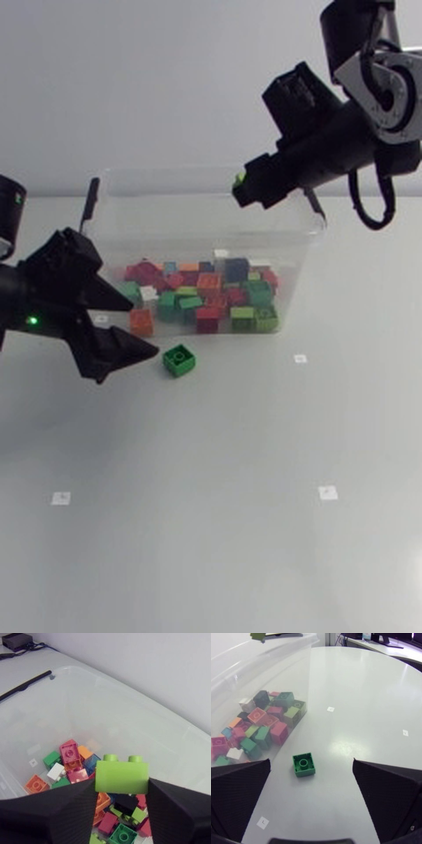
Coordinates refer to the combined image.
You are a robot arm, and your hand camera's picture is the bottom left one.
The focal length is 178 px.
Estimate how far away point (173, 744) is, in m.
0.211
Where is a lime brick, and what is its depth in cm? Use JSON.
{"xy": [122, 773], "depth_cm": 10.3}
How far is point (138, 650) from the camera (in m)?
0.485
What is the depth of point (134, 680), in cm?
55.7
